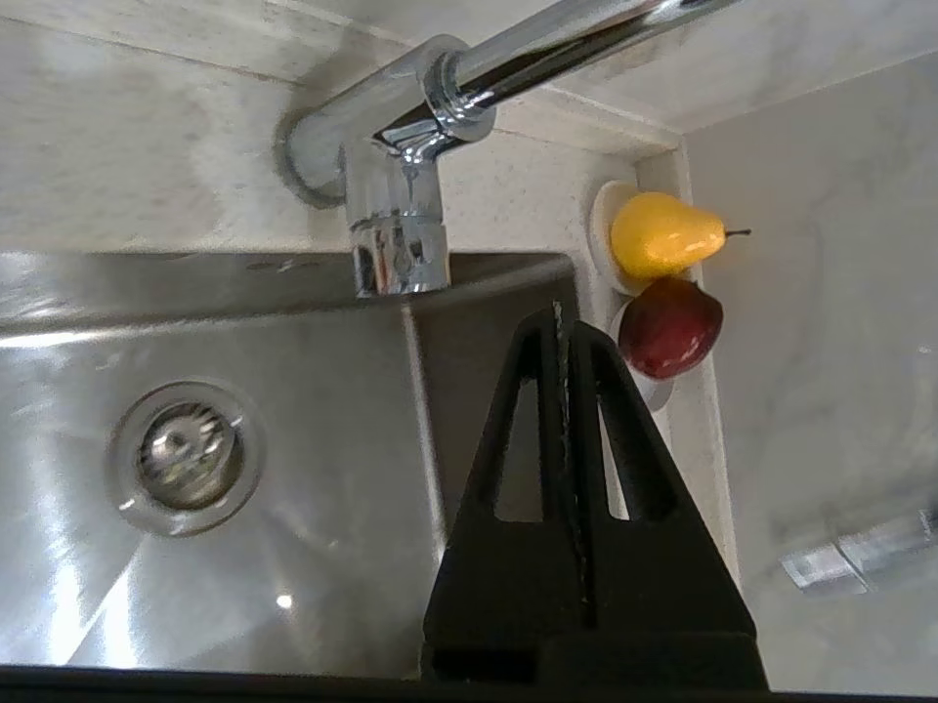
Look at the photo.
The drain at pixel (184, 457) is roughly 0.112 meters across.
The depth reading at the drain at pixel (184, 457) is 0.497 meters.
